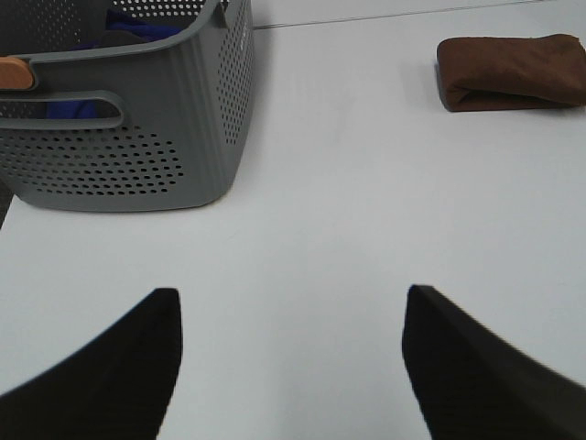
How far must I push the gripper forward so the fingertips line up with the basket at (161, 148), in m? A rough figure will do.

0.28 m

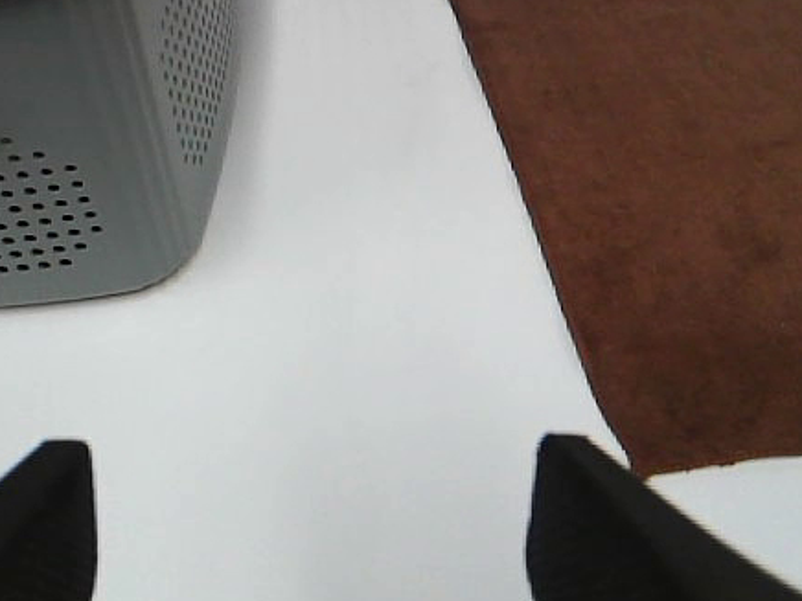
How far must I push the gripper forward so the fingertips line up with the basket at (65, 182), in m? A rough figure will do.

0.28 m

